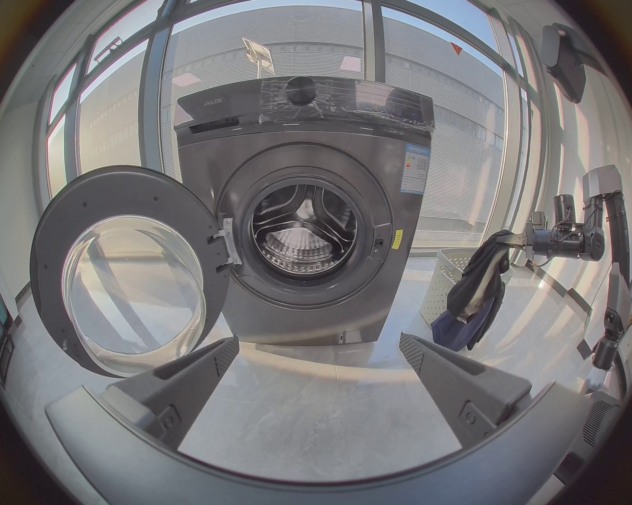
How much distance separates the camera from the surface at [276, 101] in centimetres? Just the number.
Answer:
25.6
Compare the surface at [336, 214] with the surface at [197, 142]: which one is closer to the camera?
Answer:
surface at [197, 142]
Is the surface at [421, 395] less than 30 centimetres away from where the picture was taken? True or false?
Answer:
false
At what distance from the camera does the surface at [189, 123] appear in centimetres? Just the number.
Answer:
25.4
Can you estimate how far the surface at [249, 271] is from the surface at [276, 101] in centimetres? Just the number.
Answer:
41.6
